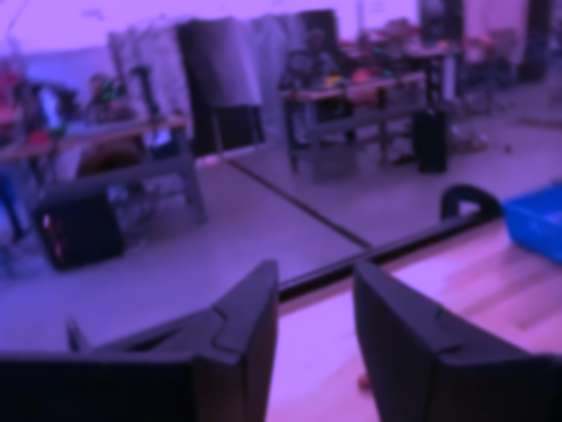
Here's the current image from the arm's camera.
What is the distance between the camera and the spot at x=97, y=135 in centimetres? 273 cm
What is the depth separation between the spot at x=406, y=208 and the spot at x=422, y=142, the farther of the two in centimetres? 62 cm
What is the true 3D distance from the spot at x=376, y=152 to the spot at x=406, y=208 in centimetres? 147 cm
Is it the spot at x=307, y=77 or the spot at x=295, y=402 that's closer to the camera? the spot at x=295, y=402
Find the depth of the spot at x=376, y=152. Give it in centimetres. 419 cm
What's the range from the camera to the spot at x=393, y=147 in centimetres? 419 cm
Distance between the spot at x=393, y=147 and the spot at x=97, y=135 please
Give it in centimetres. 296 cm
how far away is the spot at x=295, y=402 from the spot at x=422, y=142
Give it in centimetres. 350 cm
